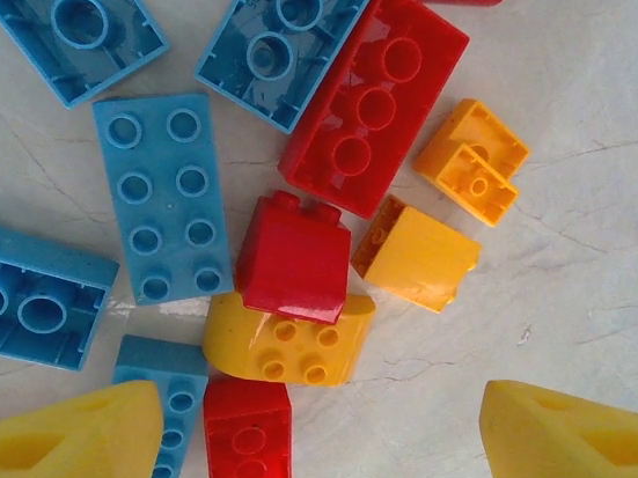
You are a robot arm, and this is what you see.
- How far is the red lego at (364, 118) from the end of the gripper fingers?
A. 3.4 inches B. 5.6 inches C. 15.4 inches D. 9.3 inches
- A. 3.4 inches
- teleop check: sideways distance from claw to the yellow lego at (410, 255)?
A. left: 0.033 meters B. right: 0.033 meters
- B. right: 0.033 meters
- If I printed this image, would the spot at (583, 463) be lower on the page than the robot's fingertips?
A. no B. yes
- B. yes
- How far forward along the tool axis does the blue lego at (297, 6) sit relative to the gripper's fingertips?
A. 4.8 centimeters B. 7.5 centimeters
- B. 7.5 centimeters
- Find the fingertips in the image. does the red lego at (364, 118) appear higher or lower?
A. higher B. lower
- A. higher
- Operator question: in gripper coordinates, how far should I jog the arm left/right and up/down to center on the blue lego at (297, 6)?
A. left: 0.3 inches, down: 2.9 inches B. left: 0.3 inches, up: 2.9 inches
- B. left: 0.3 inches, up: 2.9 inches
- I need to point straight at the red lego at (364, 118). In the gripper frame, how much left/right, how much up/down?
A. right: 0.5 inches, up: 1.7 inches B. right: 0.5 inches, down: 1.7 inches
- A. right: 0.5 inches, up: 1.7 inches
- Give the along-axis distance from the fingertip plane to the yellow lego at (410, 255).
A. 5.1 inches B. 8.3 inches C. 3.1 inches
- C. 3.1 inches
